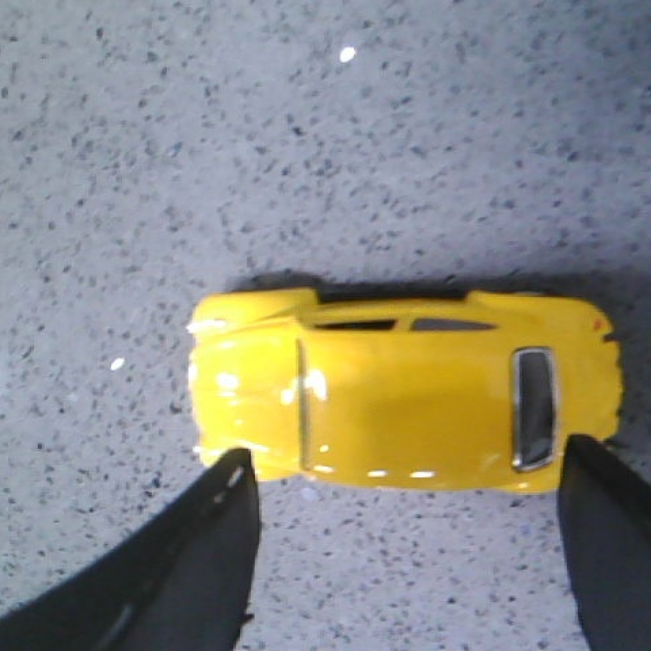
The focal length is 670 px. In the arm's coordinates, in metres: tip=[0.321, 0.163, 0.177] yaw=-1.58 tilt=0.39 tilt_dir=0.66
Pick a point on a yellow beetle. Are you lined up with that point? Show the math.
Yellow beetle: pixel (426, 393)
Spot straight below the gripper: (447, 459)
Gap right in the image ≈ -0.004 m
Gap up in the image ≈ 0.013 m
Image right, in the arm's axes = (cos(yaw), sin(yaw)) = (cos(-1.58), sin(-1.58)) = (-0.009, -1.000)
Image up, in the arm's axes = (-sin(yaw), cos(yaw)) = (1.000, -0.009)
Move = gap right × image right + gap up × image up = -0.004 × (-0.009, -1.000) + 0.013 × (1.000, -0.009) = (0.013, 0.004) m
Goal = tip + move = (0.321, 0.163) + (0.013, 0.004) = (0.334, 0.167) m
Distance to move = √(0.013² + 0.004²) = 0.014 m
Lined up (within 0.02 m)? 0.014 < 0.02, so yes
